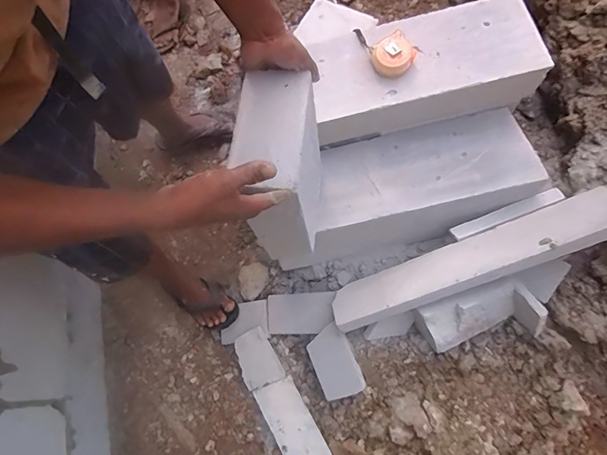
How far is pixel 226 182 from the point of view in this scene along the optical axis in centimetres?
41.3

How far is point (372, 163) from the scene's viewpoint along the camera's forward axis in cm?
88.6

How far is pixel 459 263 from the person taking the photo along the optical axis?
0.857 meters

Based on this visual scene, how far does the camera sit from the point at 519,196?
0.932 m

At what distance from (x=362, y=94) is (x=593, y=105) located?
0.522m

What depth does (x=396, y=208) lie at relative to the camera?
831mm

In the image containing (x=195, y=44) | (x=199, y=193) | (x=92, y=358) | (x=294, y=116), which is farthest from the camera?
(x=195, y=44)

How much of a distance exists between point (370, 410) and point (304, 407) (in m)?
0.165

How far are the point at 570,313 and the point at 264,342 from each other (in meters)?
0.715

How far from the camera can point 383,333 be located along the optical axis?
0.956 m

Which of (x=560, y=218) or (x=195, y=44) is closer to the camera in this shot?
(x=560, y=218)

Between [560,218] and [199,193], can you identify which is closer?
[199,193]

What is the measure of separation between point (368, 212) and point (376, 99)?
235 mm

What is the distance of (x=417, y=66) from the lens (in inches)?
32.90

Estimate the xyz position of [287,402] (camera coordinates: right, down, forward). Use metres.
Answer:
(-0.041, 0.441, 0.977)

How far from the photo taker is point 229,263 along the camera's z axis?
3.767 feet

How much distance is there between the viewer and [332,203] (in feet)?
2.838

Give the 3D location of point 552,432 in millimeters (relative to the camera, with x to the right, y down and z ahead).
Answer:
(581, 481, 932)

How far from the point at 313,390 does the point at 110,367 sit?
21.35 inches

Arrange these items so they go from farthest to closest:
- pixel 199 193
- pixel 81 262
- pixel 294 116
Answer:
pixel 81 262
pixel 294 116
pixel 199 193

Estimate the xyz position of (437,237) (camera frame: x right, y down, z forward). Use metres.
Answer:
(0.337, 0.025, 0.994)

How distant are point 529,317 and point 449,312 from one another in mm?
166

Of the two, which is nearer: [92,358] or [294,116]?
[294,116]
